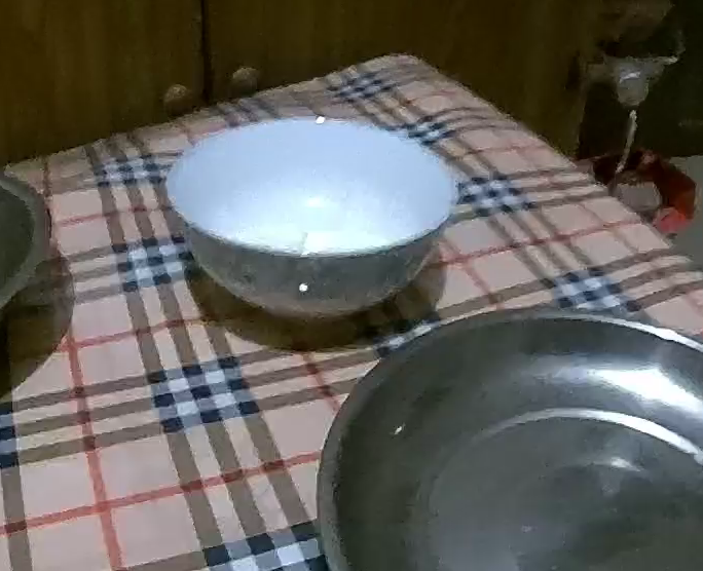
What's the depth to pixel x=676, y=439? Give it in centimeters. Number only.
30.2

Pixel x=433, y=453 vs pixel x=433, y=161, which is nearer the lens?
pixel x=433, y=453

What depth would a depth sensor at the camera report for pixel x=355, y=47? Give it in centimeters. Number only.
67.7

